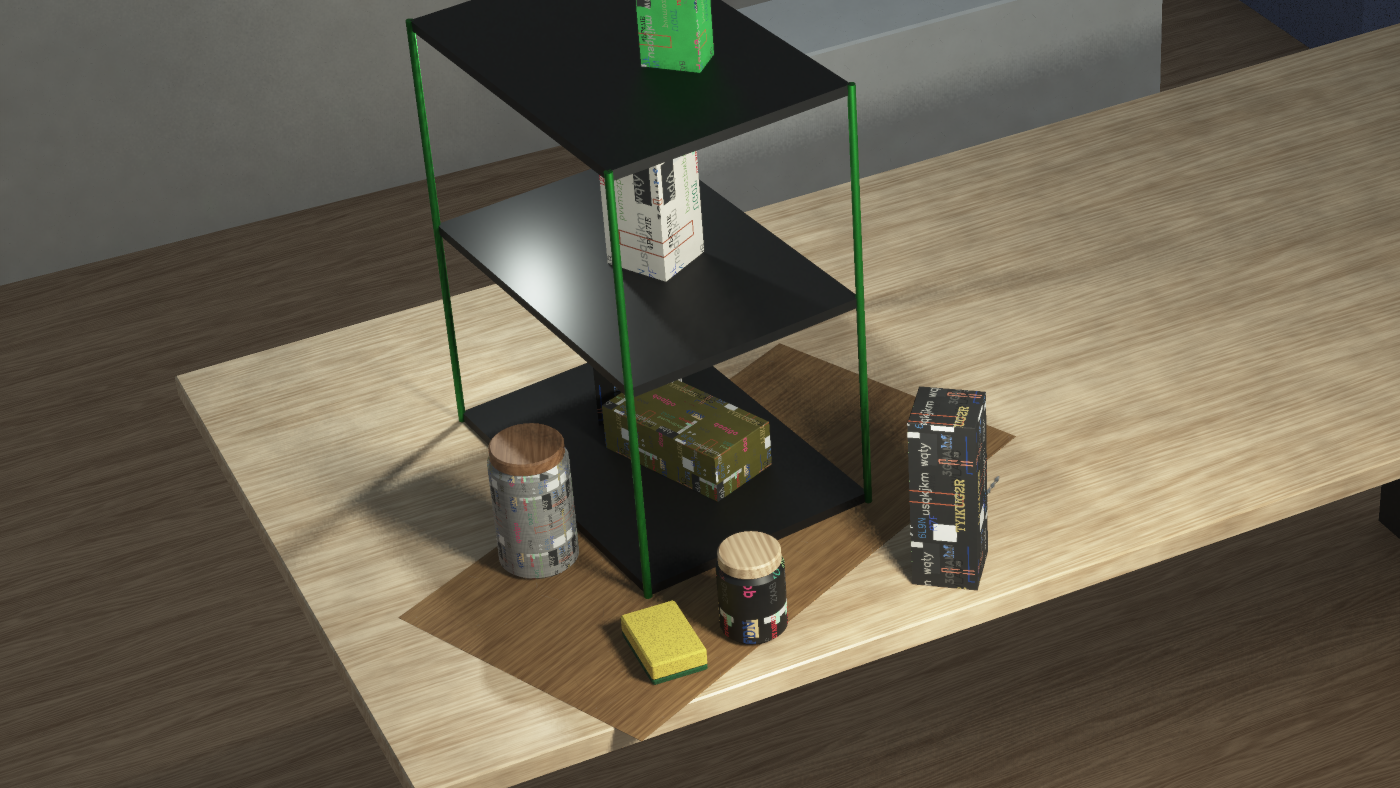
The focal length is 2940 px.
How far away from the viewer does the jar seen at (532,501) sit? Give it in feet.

9.8 feet

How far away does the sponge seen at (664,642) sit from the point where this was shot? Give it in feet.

9.5 feet

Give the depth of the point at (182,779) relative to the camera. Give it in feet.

13.6 feet

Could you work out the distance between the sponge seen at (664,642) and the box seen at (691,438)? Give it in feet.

1.0 feet

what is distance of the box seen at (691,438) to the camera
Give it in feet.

10.3 feet

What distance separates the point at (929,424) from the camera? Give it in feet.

9.5 feet

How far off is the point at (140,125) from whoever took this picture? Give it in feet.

17.2 feet

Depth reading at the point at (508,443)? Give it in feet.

9.8 feet

